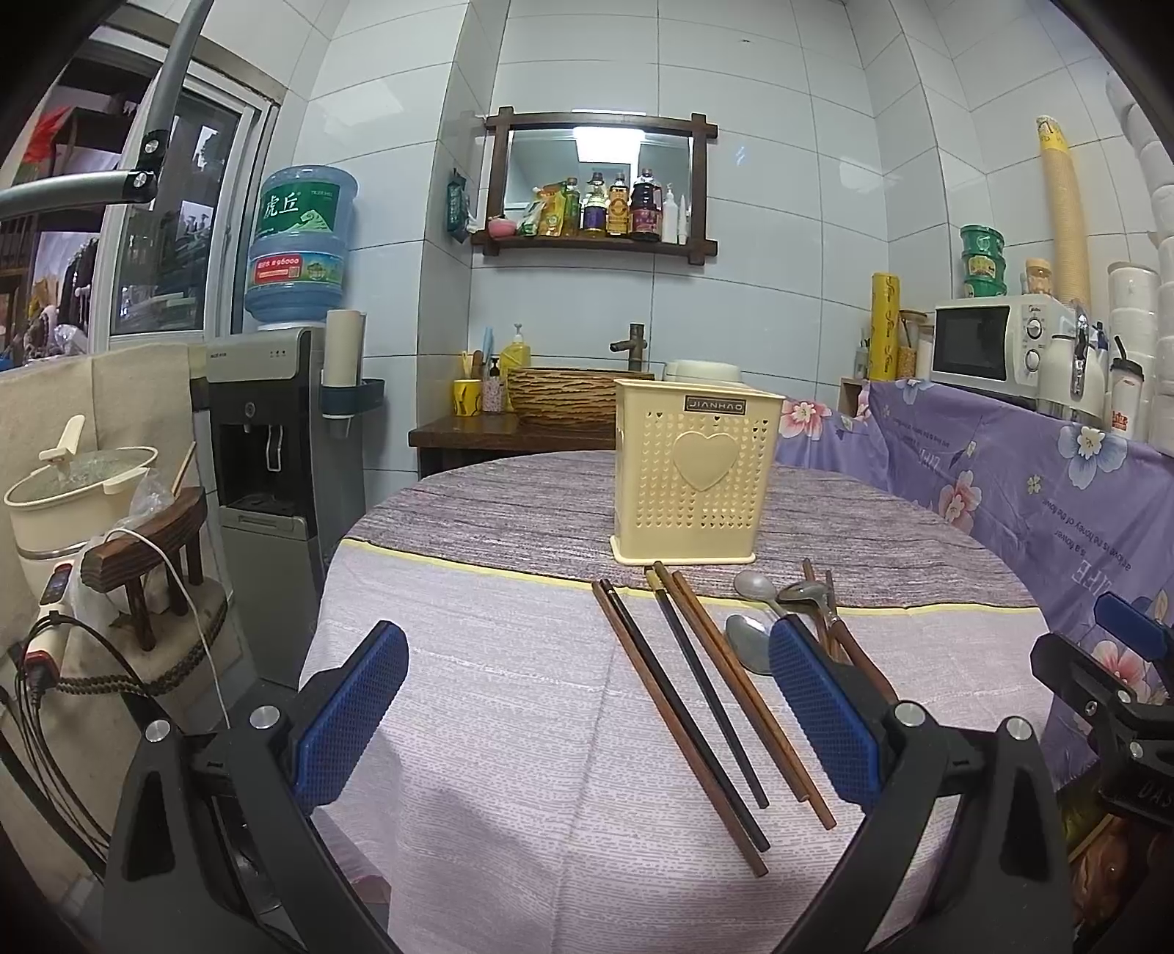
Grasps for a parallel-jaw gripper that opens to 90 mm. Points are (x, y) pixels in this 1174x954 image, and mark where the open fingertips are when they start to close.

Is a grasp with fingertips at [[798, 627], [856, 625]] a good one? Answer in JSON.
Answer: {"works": true}

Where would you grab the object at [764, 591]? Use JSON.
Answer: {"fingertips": [[795, 618], [836, 594]]}

